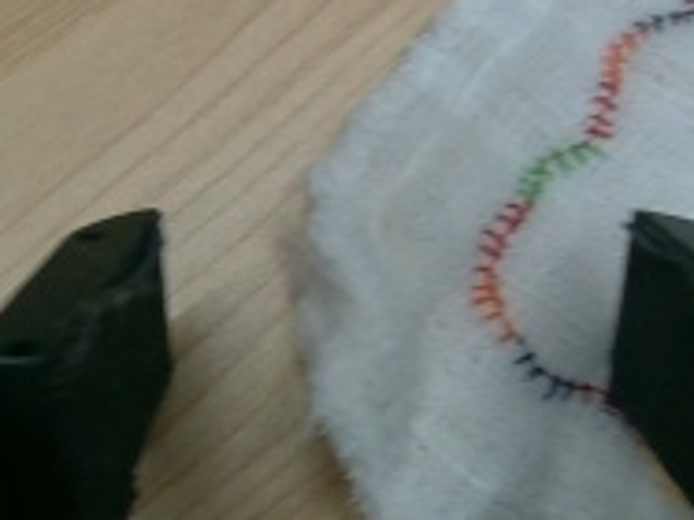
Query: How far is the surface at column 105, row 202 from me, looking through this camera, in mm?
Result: 115 mm
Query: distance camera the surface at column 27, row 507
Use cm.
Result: 6.8 cm
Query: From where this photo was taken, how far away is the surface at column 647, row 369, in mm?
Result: 88 mm
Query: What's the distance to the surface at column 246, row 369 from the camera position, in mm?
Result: 106 mm
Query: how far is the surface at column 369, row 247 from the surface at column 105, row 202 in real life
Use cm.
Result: 3.8 cm
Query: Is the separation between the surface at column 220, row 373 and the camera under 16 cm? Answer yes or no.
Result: Yes
